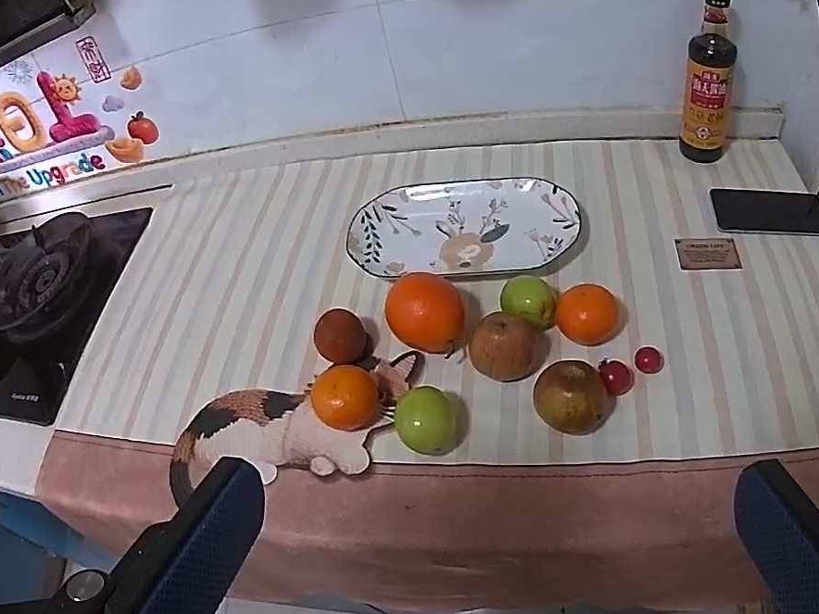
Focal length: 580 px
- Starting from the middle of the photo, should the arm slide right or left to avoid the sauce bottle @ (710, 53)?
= left
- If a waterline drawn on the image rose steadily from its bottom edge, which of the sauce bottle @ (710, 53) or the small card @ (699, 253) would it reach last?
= the sauce bottle
